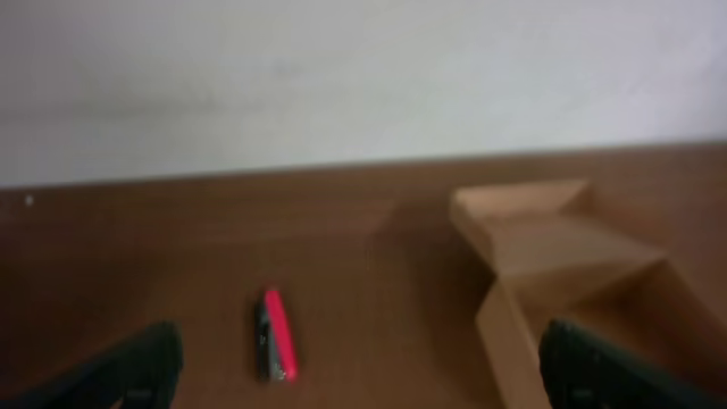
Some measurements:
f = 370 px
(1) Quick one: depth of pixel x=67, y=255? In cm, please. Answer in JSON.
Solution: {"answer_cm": 50.0}
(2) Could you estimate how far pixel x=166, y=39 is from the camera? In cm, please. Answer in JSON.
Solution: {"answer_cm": 45.5}
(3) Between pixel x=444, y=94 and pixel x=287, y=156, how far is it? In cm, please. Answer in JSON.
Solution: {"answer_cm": 26.7}
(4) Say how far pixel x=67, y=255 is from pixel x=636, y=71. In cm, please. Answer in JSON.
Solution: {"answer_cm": 87.1}
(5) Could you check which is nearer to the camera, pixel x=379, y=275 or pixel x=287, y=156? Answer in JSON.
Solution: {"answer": "pixel x=379, y=275"}
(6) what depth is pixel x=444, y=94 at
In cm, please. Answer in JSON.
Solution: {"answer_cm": 55.5}
